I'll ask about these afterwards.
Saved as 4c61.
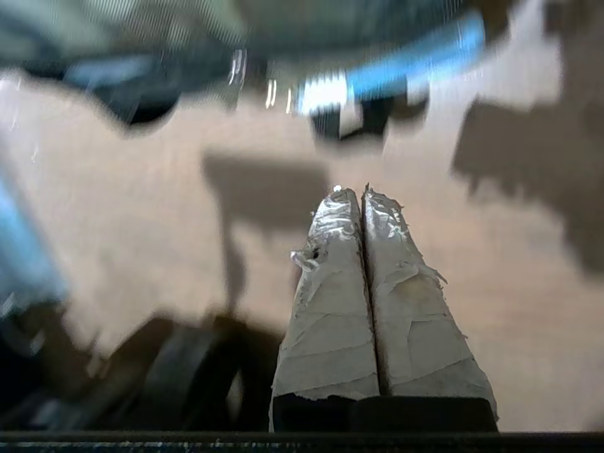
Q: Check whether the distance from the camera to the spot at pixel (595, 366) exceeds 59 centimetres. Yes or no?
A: No
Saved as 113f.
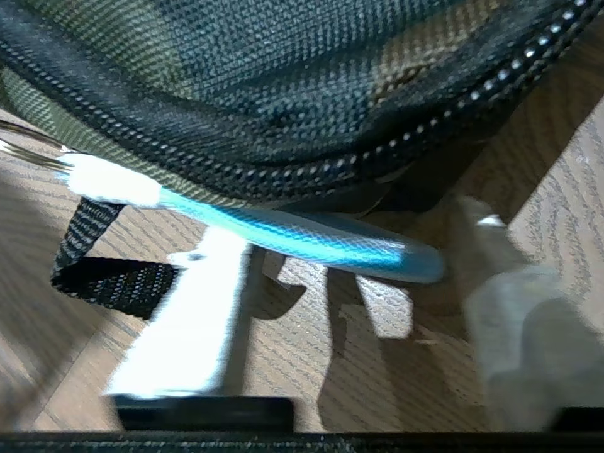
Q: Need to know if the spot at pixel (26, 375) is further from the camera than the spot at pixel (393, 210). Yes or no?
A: Yes
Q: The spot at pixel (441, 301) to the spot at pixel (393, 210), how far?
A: Roughly 5.0 centimetres
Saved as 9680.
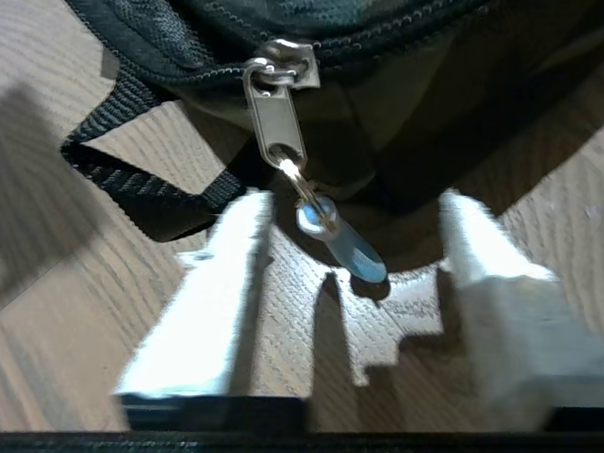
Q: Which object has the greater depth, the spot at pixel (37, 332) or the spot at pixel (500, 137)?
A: The spot at pixel (37, 332)
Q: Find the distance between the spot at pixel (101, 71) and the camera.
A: Roughly 27.7 centimetres
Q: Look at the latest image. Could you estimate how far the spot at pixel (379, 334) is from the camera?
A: Roughly 20.6 centimetres
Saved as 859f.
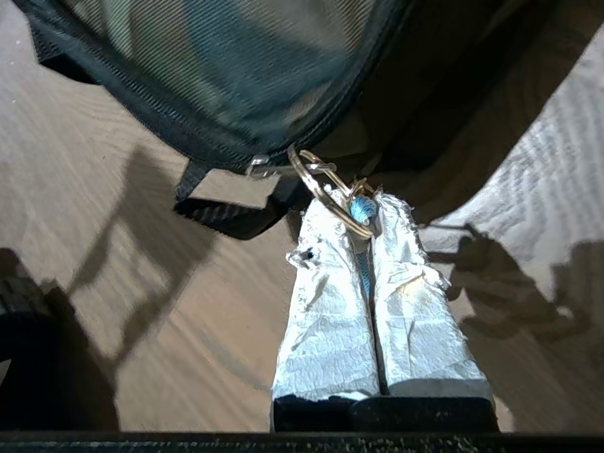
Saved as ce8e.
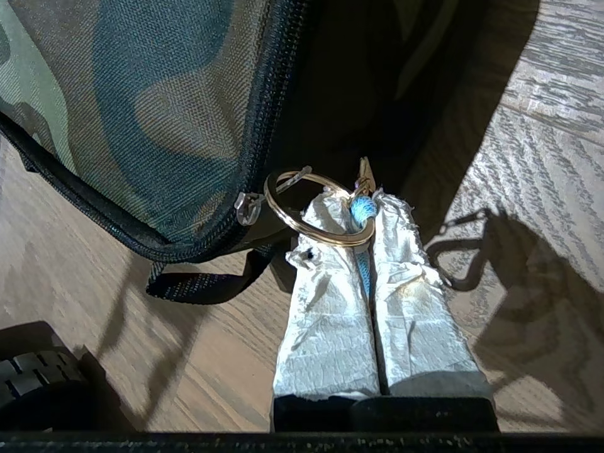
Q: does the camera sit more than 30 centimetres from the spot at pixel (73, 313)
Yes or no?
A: Yes
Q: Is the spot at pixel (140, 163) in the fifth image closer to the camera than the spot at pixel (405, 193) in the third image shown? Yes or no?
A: Yes
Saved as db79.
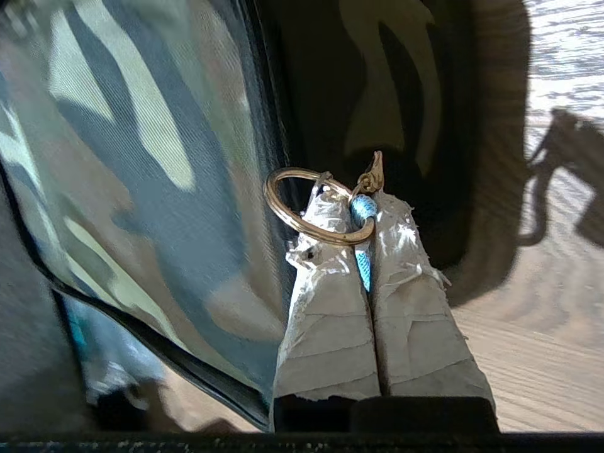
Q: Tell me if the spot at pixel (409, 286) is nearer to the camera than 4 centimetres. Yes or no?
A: No
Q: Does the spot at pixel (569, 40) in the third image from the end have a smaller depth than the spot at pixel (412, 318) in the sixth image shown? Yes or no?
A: No
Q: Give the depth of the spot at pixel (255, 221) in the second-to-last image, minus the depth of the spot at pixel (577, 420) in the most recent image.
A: -11.2 centimetres
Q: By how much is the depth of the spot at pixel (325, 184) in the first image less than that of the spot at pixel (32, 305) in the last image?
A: 32.1 centimetres
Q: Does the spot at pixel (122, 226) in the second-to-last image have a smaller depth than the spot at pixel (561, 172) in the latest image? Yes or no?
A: Yes
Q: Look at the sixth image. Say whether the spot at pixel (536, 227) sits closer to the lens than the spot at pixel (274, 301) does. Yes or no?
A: No
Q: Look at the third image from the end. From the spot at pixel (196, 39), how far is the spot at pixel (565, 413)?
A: Roughly 26.9 centimetres
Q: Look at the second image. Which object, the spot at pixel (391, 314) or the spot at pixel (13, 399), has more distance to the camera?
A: The spot at pixel (13, 399)
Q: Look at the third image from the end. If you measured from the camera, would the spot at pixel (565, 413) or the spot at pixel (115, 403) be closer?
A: The spot at pixel (565, 413)
